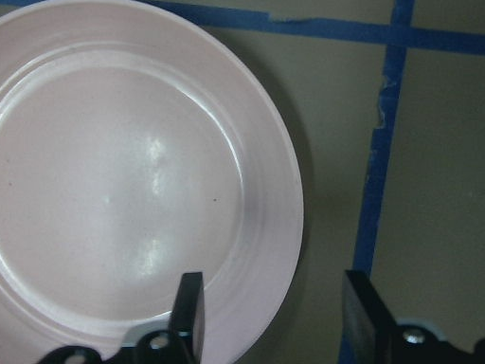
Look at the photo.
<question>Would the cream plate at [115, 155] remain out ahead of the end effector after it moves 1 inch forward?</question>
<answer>yes</answer>
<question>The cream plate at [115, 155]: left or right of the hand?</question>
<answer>left</answer>
